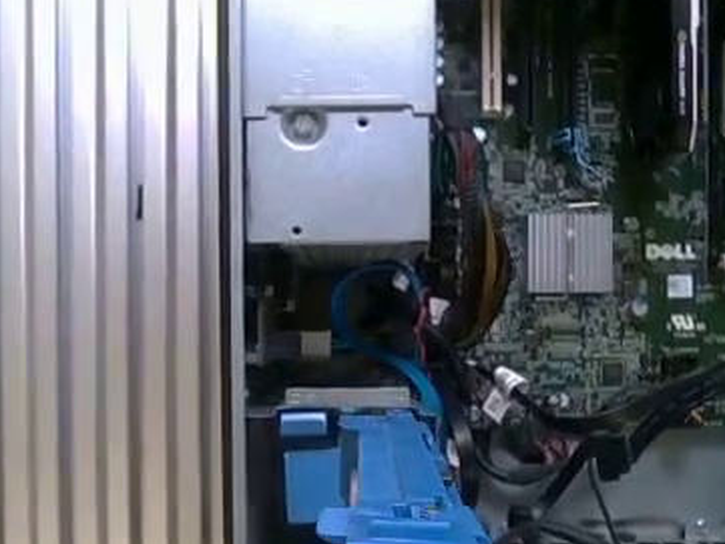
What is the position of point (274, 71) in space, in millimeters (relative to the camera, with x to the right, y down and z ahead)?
(-30, -67, 273)

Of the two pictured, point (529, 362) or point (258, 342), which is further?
point (529, 362)

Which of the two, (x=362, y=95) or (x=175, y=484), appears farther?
(x=175, y=484)

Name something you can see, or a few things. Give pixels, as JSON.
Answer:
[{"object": "blue cable", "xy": [340, 310]}]

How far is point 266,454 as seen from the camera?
11.42 inches

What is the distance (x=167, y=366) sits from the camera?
1.410 ft

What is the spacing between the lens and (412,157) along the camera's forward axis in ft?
0.900

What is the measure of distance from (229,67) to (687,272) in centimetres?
27.0

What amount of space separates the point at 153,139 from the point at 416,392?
8.52 inches

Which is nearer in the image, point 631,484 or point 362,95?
point 362,95

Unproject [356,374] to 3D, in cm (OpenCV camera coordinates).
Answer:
(-0.3, 4.4, 33.5)

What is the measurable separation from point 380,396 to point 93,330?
0.215 meters

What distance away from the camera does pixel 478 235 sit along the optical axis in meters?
0.345

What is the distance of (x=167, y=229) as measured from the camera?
1.433 ft

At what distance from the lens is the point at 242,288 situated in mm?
268

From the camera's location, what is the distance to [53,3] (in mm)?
444

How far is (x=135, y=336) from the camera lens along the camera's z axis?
1.415 feet

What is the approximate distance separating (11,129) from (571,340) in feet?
1.059
